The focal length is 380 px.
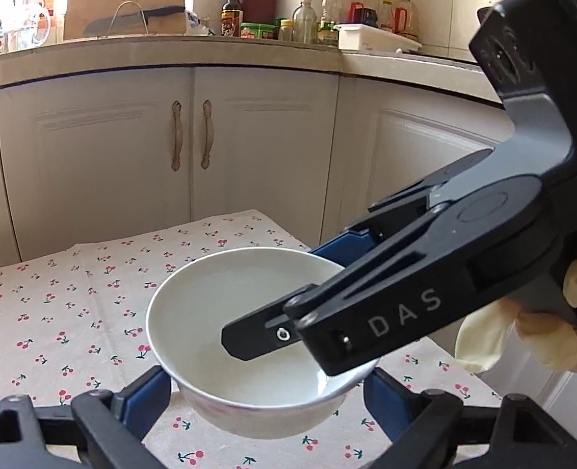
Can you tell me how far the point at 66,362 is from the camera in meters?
0.28

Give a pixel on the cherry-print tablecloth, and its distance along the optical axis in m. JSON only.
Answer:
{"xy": [18, 327], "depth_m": 0.307}

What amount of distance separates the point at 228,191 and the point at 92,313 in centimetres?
53.1

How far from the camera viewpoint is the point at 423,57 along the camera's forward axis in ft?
2.07

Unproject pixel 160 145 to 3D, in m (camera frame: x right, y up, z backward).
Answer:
(-0.249, 0.182, -0.711)

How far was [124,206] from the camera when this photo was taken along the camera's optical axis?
0.71 meters

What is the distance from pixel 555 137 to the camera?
0.322 ft

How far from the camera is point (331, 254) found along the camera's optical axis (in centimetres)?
21.2

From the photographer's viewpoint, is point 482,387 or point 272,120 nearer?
point 482,387

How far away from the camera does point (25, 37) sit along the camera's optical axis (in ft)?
1.63

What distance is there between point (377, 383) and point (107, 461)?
3.79 inches

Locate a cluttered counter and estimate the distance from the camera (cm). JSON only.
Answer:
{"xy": [171, 49], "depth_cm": 59.7}

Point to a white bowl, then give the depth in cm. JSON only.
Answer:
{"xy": [221, 310], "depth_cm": 20.0}

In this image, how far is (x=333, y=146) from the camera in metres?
0.96

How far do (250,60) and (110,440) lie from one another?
0.74 m

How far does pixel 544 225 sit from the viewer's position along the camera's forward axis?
8.5 cm

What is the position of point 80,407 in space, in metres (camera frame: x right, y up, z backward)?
(-0.056, -0.045, -0.083)

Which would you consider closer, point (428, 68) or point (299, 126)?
point (428, 68)

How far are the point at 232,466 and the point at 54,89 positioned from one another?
2.121 feet
